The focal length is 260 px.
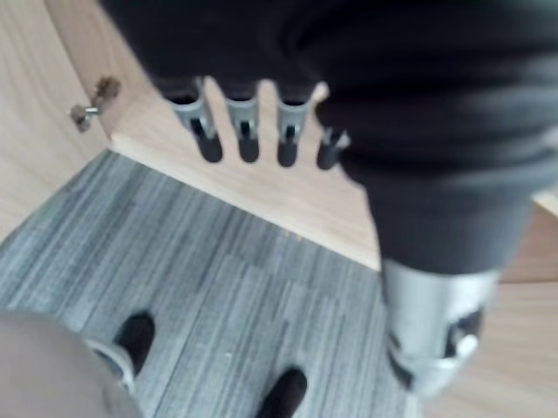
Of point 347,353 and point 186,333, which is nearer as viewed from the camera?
point 186,333

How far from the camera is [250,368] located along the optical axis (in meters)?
0.56

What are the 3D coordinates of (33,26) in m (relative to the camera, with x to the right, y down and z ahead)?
(-0.248, -0.185, 0.253)

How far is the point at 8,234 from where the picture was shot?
0.42 metres

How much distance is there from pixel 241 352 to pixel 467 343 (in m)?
0.57

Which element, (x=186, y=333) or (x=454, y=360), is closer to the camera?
(x=454, y=360)

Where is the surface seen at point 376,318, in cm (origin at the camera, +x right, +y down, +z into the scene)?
(23.9, 27.3, 69.3)

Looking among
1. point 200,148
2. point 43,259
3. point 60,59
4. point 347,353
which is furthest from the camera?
point 347,353

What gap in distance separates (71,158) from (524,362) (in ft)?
2.82

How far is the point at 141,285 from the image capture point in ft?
1.72

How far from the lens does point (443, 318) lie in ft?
0.22

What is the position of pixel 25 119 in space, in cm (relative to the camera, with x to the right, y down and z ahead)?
(-31.3, -11.4, 31.5)

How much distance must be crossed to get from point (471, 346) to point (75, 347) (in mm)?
127

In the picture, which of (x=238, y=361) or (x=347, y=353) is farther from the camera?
(x=347, y=353)

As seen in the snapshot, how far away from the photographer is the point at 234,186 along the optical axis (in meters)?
0.58

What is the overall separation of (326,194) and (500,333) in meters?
0.45

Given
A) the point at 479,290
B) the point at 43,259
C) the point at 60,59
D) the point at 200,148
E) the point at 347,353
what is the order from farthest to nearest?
the point at 347,353, the point at 43,259, the point at 60,59, the point at 200,148, the point at 479,290

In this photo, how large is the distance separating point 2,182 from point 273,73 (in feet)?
1.53

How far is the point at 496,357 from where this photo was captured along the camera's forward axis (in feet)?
1.65

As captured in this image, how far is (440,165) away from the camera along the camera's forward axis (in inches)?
1.78

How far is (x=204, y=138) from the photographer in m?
0.13

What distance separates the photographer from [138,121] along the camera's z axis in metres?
0.54

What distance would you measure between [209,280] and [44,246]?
1.003 feet
